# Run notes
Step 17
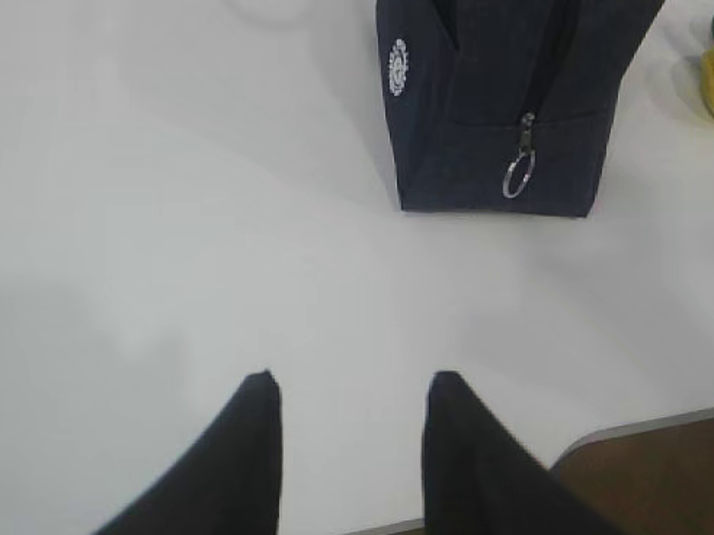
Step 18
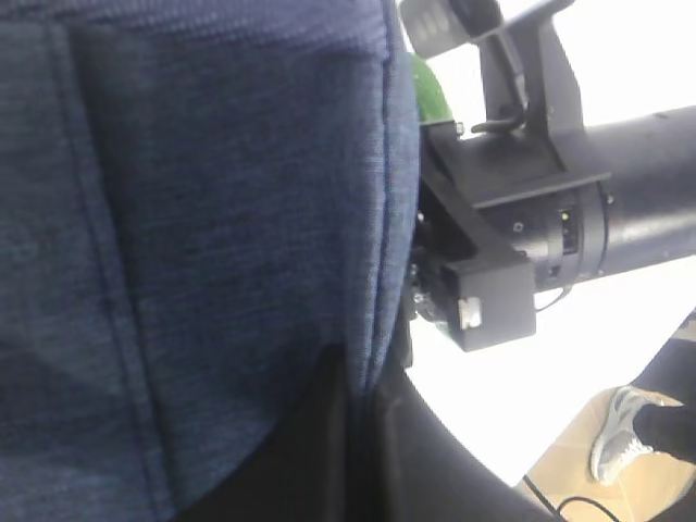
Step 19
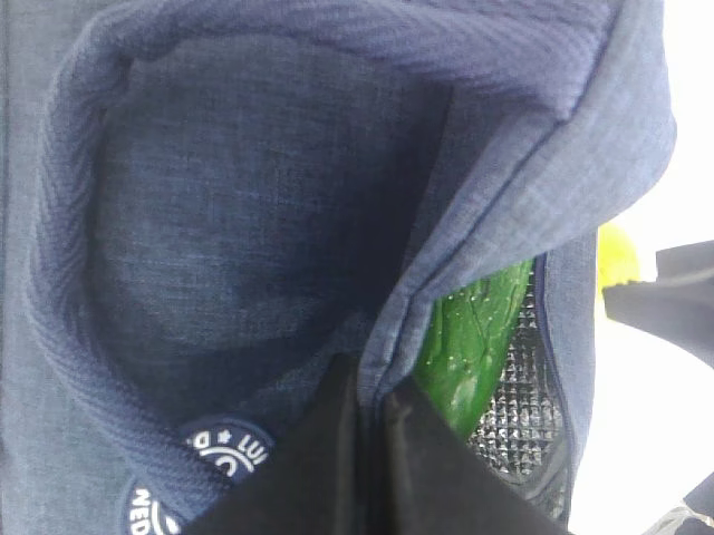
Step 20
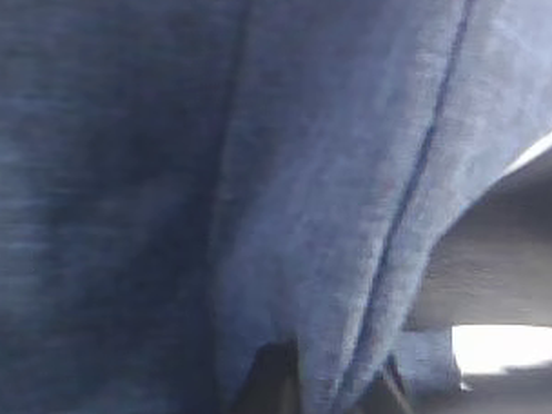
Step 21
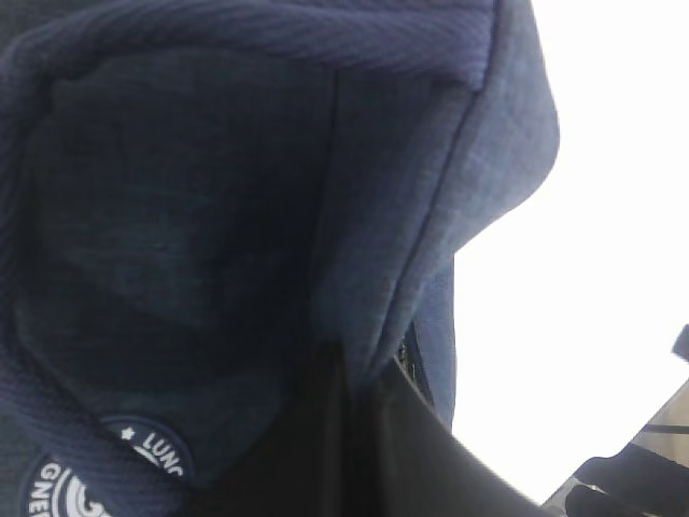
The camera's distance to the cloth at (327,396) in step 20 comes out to 4.0in.
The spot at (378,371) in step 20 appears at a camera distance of 4.1in.
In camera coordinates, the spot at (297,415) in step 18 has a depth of 3.4in.
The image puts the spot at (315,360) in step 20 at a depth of 4.3in.
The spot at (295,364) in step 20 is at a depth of 4.3in.
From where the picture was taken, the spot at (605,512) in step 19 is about 16.9in away.
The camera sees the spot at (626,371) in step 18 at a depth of 18.9in.
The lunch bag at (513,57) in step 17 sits 14.7in from the camera.
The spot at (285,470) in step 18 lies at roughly 2.8in from the camera.
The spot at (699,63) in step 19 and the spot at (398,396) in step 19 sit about 17.5in from each other.
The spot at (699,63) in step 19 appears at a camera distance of 16.5in.
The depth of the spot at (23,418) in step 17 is 15.0in.
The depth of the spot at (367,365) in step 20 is 4.0in.
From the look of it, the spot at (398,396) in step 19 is 3.8in from the camera.
